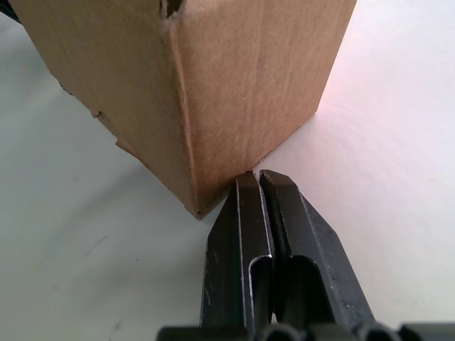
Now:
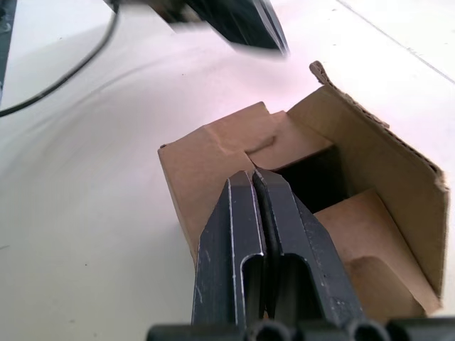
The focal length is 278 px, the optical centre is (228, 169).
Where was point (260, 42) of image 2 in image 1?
out of view
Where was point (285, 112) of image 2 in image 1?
out of view
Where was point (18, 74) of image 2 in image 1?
out of view
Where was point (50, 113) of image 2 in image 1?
out of view
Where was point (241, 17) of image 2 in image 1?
out of view
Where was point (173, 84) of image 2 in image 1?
out of view
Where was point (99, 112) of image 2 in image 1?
out of view
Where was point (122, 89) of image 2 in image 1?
out of view
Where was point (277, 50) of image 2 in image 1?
out of view
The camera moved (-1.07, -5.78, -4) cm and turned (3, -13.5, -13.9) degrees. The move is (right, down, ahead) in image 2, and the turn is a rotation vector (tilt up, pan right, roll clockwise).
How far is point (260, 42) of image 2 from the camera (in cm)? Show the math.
Same point in image 1: out of view, so can't triangulate
Depth ≈ 14.9 cm
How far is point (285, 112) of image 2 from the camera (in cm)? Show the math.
Same point in image 1: out of view, so can't triangulate
Depth ≈ 13.4 cm
